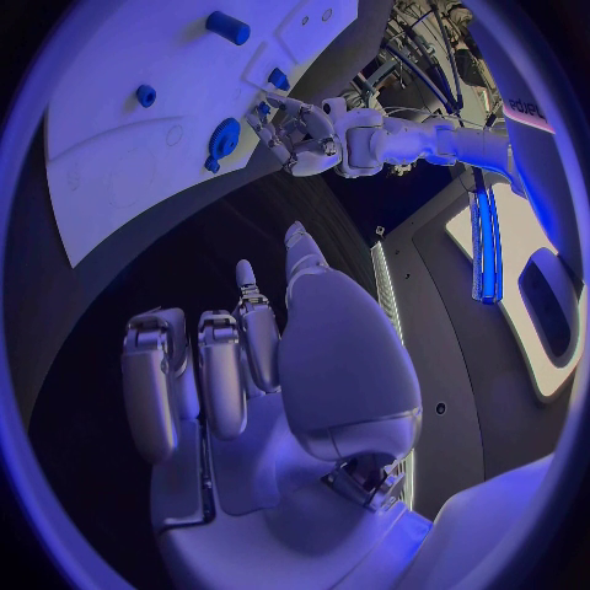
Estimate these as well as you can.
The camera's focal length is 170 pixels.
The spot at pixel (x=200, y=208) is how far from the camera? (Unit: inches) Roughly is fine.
13 inches

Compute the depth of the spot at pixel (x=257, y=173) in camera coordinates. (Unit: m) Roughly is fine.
0.54 metres

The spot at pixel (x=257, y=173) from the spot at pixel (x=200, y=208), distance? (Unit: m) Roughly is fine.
0.30 metres

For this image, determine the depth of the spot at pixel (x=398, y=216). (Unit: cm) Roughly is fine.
259 centimetres

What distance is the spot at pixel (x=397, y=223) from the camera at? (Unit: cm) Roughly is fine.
267 centimetres

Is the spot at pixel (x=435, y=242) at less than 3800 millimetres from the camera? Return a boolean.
True

